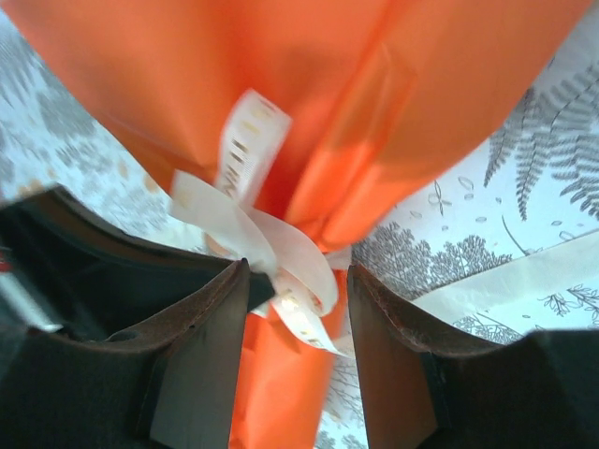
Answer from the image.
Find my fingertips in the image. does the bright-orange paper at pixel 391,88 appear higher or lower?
Higher

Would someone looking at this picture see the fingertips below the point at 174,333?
No

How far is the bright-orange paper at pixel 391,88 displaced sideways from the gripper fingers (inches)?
Right 1.6 inches

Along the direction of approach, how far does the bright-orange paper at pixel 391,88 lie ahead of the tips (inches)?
2.7 inches

